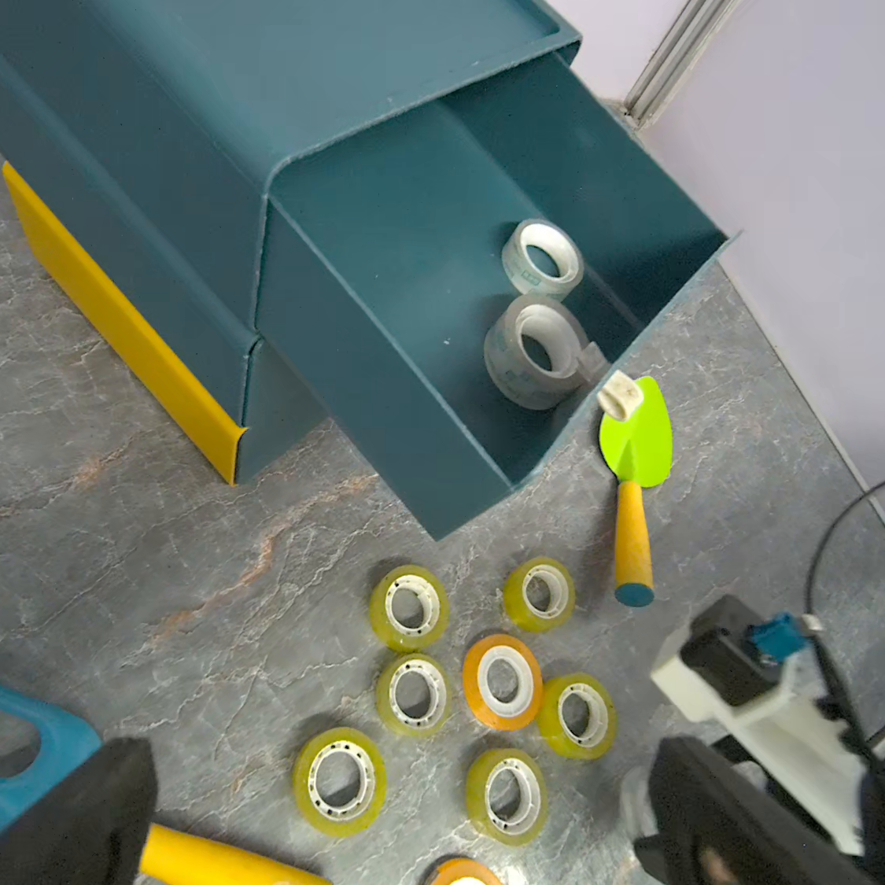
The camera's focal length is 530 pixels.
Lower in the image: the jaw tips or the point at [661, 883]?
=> The point at [661, 883].
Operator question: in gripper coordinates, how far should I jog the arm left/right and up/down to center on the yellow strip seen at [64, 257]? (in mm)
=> Left by 190 millimetres; up by 50 millimetres.
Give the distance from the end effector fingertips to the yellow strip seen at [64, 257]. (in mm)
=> Around 327 millimetres.
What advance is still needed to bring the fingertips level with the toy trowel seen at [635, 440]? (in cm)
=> Around 35.7 centimetres.
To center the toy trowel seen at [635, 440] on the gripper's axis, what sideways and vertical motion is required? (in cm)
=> Right by 21.1 centimetres; down by 10.3 centimetres.
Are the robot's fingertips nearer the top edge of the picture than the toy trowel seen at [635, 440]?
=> No.
